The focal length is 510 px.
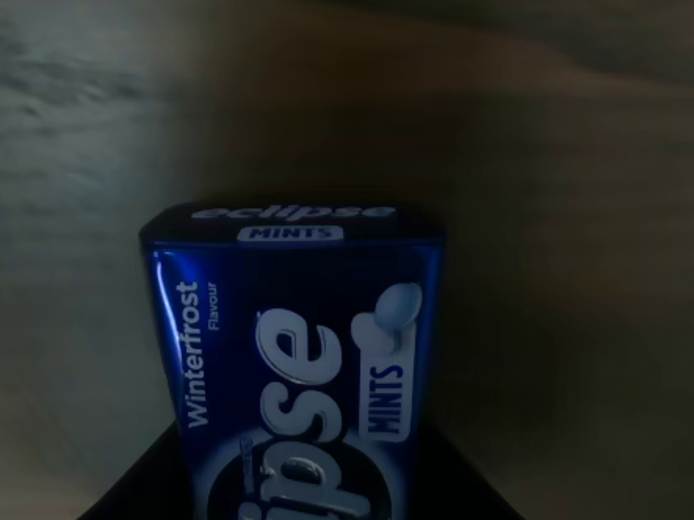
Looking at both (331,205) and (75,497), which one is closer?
(331,205)

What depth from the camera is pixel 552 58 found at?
8.2 centimetres

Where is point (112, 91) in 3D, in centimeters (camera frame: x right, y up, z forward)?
(-3.6, 2.6, 7.7)

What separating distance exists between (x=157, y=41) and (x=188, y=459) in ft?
0.201

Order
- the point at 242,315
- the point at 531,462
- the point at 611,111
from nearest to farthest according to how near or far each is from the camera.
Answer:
the point at 242,315 → the point at 611,111 → the point at 531,462

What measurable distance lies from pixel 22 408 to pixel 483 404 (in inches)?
3.52

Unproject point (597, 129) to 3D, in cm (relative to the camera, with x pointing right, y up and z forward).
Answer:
(4.1, 2.2, 8.7)

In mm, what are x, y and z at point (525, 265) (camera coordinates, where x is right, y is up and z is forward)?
(32, -1, 94)

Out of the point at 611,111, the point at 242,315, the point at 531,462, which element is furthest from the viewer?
the point at 531,462

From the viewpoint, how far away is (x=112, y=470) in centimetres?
10.1

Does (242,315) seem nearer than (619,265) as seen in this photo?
Yes

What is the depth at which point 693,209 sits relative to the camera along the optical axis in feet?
0.305

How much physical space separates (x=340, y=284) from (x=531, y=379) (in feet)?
0.188

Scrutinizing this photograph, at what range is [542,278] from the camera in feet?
0.311

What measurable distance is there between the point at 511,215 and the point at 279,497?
0.059 m

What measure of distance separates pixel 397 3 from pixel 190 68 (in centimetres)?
3.3

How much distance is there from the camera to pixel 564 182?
8.9cm

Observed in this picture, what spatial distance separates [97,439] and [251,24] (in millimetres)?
82

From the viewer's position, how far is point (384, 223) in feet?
0.227

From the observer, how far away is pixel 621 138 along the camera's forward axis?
88 mm

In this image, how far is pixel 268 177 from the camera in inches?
3.31

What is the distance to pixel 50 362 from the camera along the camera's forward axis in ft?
0.299
